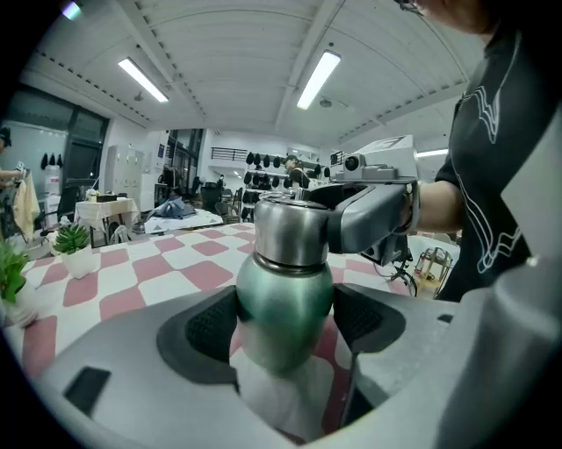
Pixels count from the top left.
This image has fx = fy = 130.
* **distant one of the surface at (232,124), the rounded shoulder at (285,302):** the surface at (232,124)
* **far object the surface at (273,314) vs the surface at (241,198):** the surface at (241,198)
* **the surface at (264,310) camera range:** 0.08 m
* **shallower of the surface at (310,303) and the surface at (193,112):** the surface at (310,303)
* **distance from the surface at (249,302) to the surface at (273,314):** 0.02 m
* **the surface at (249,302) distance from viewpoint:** 0.08 m
